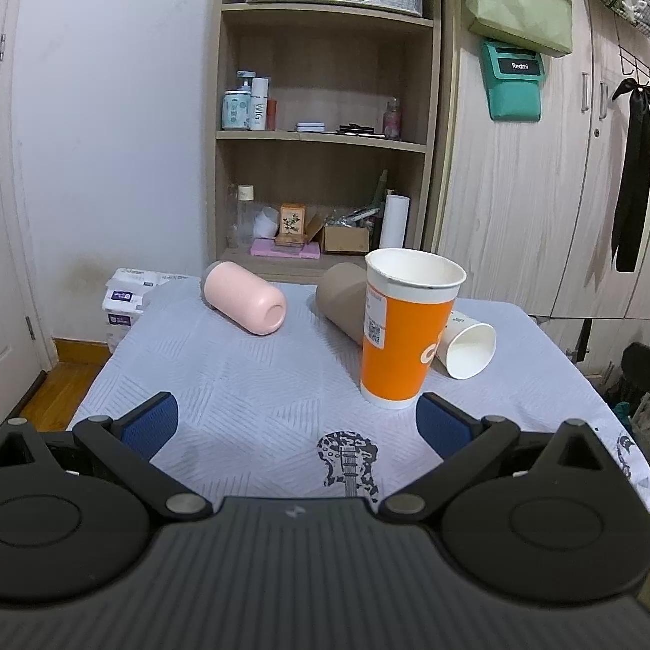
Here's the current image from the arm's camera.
Q1. Filling the blank in 'the pink cup at (237, 292) is to the ___ of the white paper cup at (467, 346)', which word makes it true, right or left?
[A] right [B] left
A1. [B] left

Q2. Sweeping your eyes across this photo in one direction, from which side, right or left, should you start so that the white paper cup at (467, 346) is seen before the pink cup at (237, 292)?
[A] right [B] left
A2. [A] right

Q3. Moving straight from the camera at a steady speed, which of the pink cup at (237, 292) or the orange paper cup at (412, 287) would be reached later?
[A] the orange paper cup [B] the pink cup
A3. [B] the pink cup

